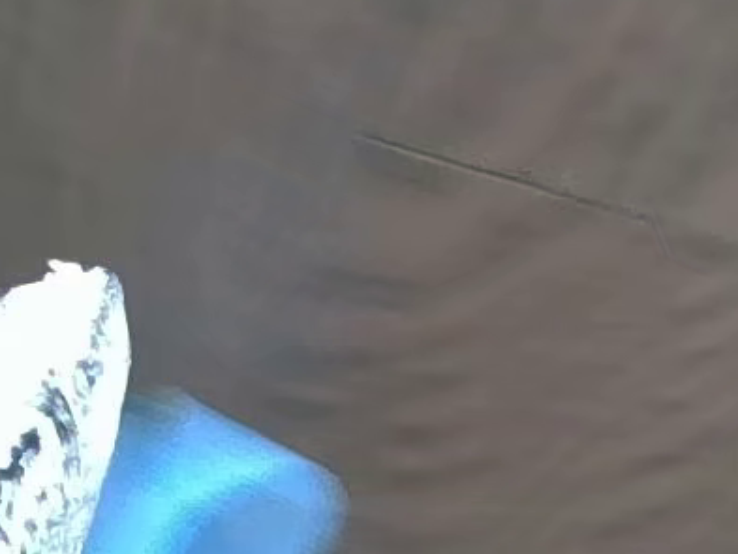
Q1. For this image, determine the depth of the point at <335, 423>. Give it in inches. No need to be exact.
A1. 10

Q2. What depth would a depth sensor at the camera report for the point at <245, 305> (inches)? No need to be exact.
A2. 10

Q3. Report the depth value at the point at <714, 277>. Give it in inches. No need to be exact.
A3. 9

